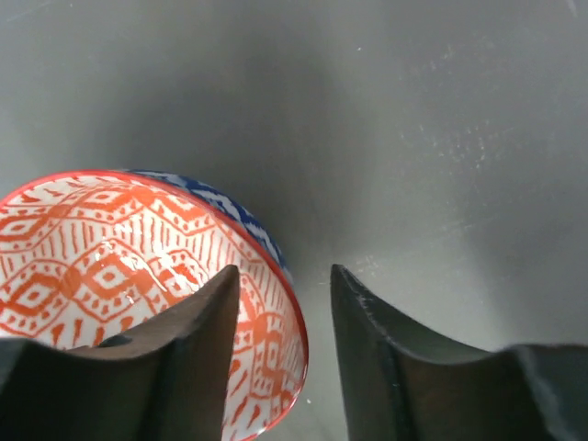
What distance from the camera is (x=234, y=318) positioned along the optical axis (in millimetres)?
135

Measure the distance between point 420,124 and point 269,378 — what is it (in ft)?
0.361

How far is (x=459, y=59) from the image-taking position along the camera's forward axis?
121mm

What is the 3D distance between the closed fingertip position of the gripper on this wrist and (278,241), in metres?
0.017

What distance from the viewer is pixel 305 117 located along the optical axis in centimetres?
13.6

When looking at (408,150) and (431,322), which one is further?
(431,322)

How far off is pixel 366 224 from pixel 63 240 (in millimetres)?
123

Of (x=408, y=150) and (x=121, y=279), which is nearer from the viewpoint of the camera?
(x=408, y=150)

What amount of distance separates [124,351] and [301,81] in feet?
0.348

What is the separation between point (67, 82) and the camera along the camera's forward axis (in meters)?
0.145

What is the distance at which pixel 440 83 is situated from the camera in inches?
4.91

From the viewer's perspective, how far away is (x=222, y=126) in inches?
5.62

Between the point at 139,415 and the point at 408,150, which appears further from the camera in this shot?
the point at 408,150

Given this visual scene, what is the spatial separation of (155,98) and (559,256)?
17.4 centimetres

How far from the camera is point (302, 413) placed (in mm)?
205

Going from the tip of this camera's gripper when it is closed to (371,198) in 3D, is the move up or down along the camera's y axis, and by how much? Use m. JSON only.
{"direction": "up", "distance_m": 0.030}

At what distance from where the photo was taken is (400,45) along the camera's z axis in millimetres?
122

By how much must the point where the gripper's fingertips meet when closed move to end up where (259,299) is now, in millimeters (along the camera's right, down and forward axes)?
(-10, 11, -2)

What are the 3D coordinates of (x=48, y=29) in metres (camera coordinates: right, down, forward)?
(-0.095, -0.075, 0.137)

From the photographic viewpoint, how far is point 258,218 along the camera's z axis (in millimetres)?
157

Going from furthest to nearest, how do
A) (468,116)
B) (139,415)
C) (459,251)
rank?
(459,251) → (468,116) → (139,415)

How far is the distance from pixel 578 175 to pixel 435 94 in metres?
0.061

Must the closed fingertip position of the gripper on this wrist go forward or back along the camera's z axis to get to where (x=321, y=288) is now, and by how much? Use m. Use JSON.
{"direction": "forward", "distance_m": 0.019}

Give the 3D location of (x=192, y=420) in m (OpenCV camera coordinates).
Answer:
(-0.022, 0.043, 0.078)

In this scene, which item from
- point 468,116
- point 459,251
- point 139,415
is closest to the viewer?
point 139,415

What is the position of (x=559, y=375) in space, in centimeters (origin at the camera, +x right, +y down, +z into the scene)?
(2.4, 1.4, 3.3)

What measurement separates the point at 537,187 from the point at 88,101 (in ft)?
0.592
